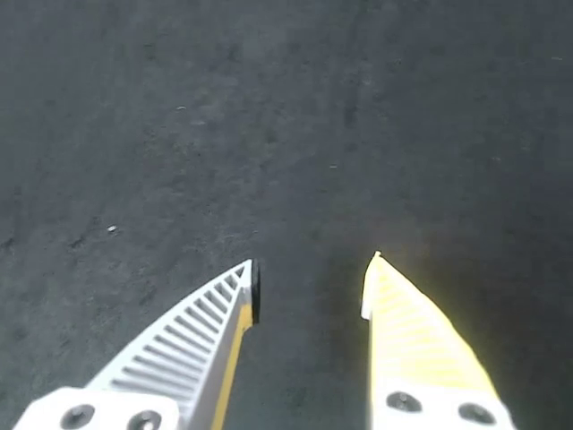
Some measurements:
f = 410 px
By how much does the camera's distance to point 310,73 exceed its distance to point 238,313 (centimetres)? Roughly is fine. Reply in plain English.
Answer:
8 cm.
Find the distance between point 501,82 and the camera. I need it in centimetres. Roughly is fine. Reply in plain English.
Answer:
19 cm or so.
Please tell me the depth of point 307,38 as seen from the camera. I need it in centimetres. Roughly is fine. Reply in plain English.
Answer:
That's 19 cm.
please estimate depth for point 436,133
I need it in centimetres. Roughly is fine. Reply in plain English.
Answer:
Depth: 18 cm.
Tell me the distance from the viewpoint to point 285,207. I need it in centimetres. Roughly is fine. Reply in plain English.
Answer:
Somewhere near 18 cm.
Give the depth of point 175,255 relative to the camera. I need it in centimetres. Roughly is fine. Reply in plain English.
Answer:
That's 18 cm.
Tell me the distance between point 307,38 and point 175,255. I need it in centimetres. Roughly is fine. Reply in plain English.
Answer:
Just about 12 cm.
